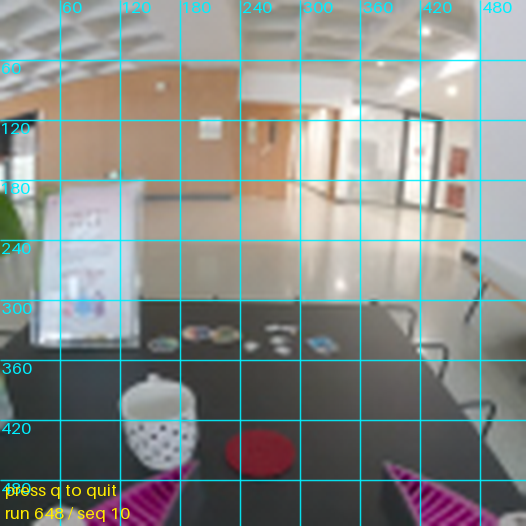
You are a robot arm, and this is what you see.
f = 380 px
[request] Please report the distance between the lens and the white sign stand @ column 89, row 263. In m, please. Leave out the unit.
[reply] 0.71
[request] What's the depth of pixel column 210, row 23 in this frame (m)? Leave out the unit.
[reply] 4.44
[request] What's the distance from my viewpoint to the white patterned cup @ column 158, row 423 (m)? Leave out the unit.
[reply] 0.37
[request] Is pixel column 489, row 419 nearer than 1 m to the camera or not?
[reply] Yep
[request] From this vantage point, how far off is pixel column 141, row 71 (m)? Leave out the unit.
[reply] 6.81
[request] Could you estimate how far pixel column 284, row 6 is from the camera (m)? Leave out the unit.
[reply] 4.50
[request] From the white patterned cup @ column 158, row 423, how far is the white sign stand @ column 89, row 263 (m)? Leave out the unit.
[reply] 0.45
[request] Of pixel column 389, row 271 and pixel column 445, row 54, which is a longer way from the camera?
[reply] pixel column 445, row 54
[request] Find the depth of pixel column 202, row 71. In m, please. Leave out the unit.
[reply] 6.91
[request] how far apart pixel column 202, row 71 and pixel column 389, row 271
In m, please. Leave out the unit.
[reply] 6.03
